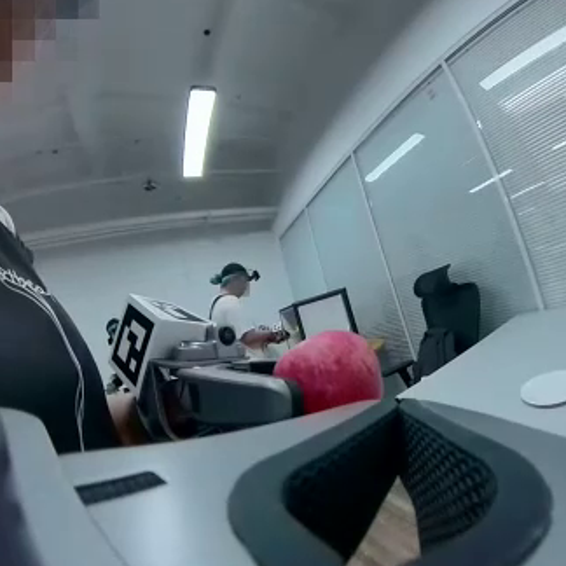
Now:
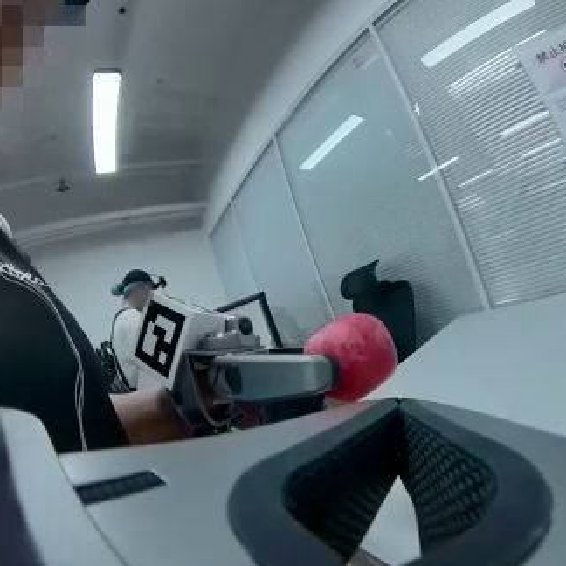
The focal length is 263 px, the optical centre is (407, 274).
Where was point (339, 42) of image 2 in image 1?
[414, 74]
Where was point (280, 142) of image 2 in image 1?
[357, 158]
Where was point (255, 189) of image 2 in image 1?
[331, 198]
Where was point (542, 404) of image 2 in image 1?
out of view
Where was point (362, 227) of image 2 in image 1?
[434, 236]
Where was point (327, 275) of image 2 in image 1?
[399, 275]
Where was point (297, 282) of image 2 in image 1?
[371, 280]
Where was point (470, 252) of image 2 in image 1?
[529, 260]
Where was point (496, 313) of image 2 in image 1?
[547, 314]
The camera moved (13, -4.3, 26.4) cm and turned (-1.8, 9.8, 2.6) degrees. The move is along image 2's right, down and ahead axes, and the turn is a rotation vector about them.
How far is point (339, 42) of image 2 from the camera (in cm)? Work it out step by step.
Match in image 1: (414, 74)
Lens distortion: too large to triangulate
Depth ≈ 129.7 cm
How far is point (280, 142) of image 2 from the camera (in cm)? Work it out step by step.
Match in image 1: (357, 158)
Lens distortion: too large to triangulate
Depth ≈ 180.2 cm
